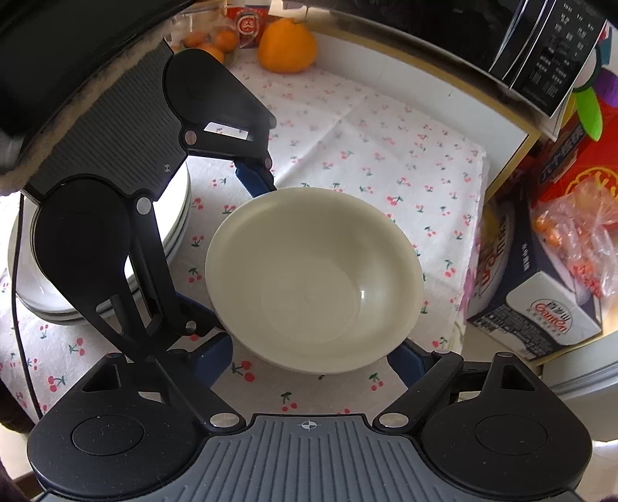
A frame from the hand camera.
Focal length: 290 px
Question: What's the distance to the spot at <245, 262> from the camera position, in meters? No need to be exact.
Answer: Depth: 0.14 m.

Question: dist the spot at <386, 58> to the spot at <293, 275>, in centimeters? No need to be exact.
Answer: approx 42 cm

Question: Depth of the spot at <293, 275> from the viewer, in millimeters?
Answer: Roughly 155 mm.

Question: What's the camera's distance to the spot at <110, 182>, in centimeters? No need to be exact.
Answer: It's 9 cm away.

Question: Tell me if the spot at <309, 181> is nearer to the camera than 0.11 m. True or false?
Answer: false

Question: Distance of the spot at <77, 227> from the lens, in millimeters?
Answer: The camera is 76 mm from the spot at <77, 227>.

